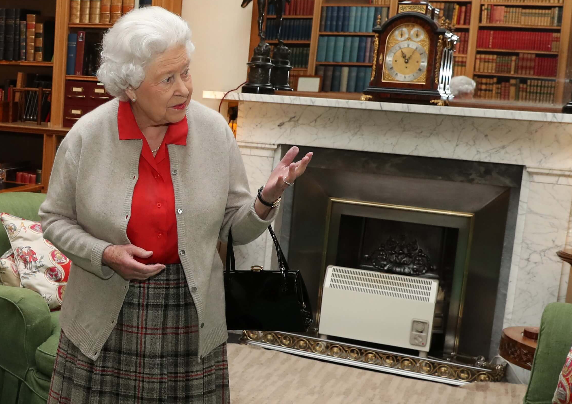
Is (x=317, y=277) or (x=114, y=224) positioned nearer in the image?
(x=114, y=224)

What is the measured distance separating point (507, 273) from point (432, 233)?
1.59 feet

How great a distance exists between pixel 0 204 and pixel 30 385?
859mm

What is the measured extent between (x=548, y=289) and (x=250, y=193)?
2.36 m

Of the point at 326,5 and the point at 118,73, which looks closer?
the point at 118,73

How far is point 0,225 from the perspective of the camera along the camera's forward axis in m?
2.92

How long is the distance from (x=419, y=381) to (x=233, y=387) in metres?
0.94

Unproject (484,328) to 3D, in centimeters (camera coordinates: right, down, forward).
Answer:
(103, 66, 382)

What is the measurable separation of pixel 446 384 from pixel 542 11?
1830 millimetres

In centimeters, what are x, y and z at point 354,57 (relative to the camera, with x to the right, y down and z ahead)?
(35, -73, 379)

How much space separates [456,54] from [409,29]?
0.89 feet

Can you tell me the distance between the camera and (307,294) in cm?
186

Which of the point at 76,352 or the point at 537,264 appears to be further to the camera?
the point at 537,264

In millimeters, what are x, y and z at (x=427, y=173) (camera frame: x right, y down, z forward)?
(726, -143, 3794)

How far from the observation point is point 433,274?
4027mm

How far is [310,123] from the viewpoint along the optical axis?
12.9 feet

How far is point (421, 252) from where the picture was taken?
405cm

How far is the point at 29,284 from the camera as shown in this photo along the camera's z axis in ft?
8.99

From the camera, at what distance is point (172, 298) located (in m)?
1.60

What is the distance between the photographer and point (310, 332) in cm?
314

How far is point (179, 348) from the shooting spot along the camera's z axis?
161cm
